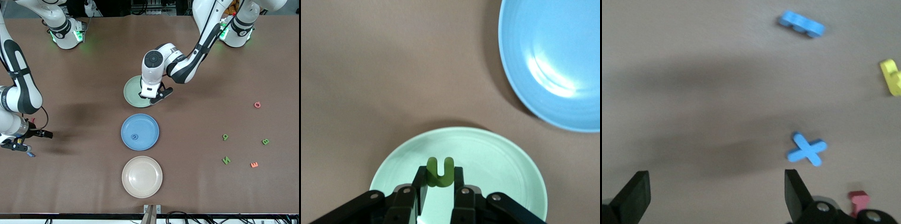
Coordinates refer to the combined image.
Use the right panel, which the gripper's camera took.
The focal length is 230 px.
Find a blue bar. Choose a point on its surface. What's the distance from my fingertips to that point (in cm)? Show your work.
Where the fingertips would meet: at (717, 173), depth ~ 16.4 cm
Blue bar: at (802, 24), depth ~ 18.3 cm
Ahead = object depth - fingertip depth = 18.3 - 16.4 = 1.9 cm
Right of the fingertips ~ 6.7 cm
Down from the fingertips ~ -11.2 cm
Total distance = sqrt(ahead**2 + right**2 + down**2) = sqrt(1.9**2 + 6.7**2 + (-11.2)**2) = 13.2 cm
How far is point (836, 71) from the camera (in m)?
0.210
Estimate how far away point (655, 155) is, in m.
0.231
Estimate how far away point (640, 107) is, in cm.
22.3
